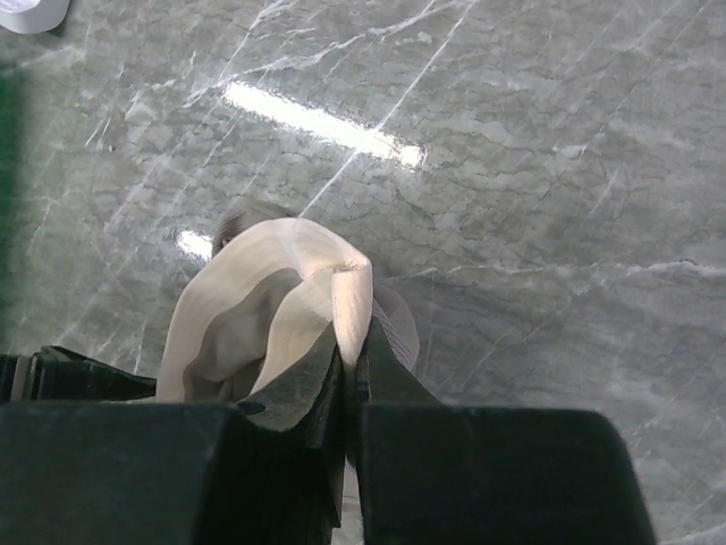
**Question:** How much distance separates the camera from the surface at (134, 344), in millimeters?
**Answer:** 328 mm.

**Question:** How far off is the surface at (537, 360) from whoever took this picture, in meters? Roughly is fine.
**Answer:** 0.26 m.

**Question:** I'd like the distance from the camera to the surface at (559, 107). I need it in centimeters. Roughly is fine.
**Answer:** 24 cm.

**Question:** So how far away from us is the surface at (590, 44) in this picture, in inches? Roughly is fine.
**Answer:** 9 in.

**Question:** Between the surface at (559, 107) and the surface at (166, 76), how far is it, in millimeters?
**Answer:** 254 mm.

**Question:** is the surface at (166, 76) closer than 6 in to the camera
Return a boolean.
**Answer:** False

